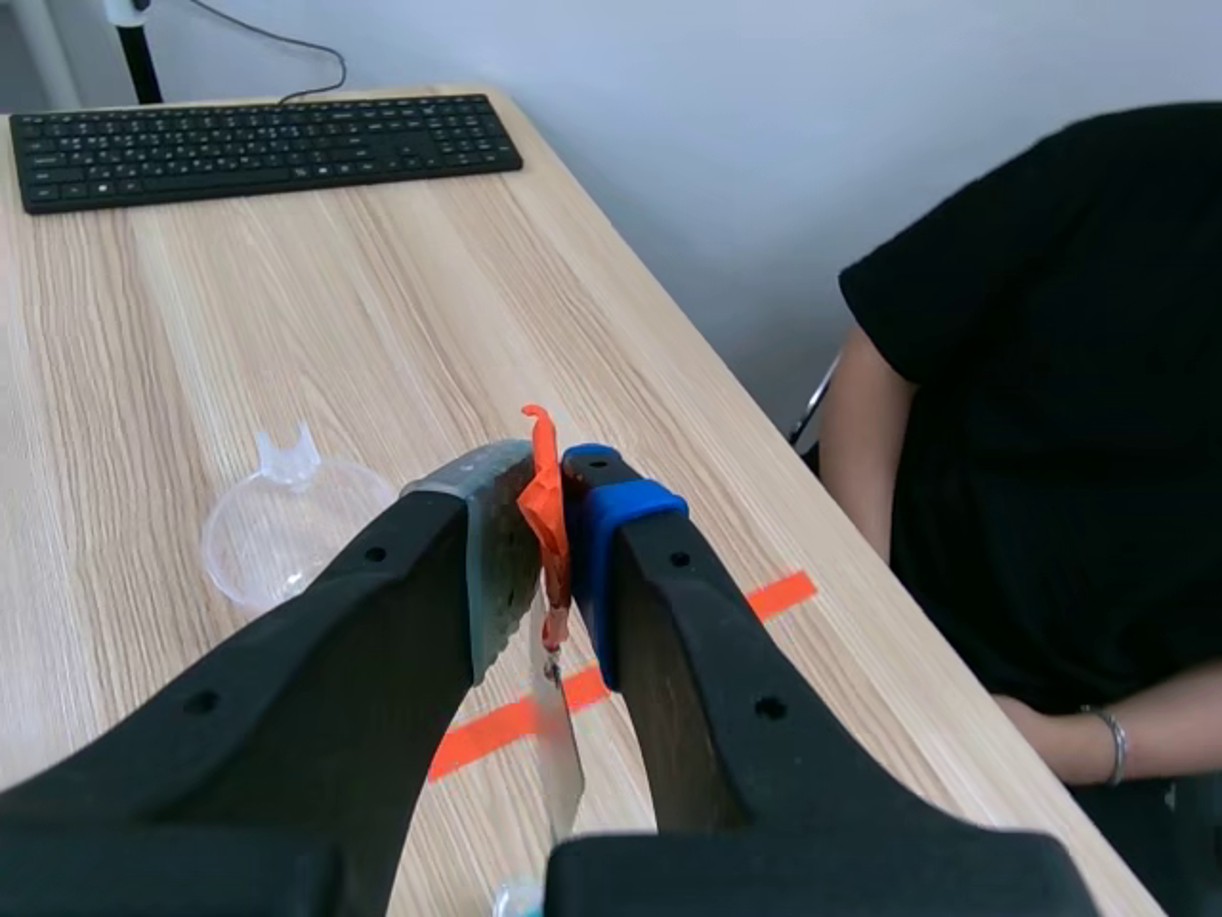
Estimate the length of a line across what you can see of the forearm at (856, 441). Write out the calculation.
Actual span: about 7.6 cm
Opposite edges: (821, 436), (900, 448)
Span in the image = sqrt((900 - 821)^2 + (448 - 436)^2) = 80 px
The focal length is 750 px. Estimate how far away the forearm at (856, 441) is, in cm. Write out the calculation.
Depth = focal length * actual span / span in the image = 750 * 7.6 / 80 = 71.2 cm
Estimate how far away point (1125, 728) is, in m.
0.61
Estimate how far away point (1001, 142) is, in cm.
78.8
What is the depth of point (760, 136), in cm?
81.9
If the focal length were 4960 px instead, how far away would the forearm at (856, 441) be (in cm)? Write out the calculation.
Depth = focal length * actual span / span in the image = 4960 * 7.6 / 80 = 471.2 cm
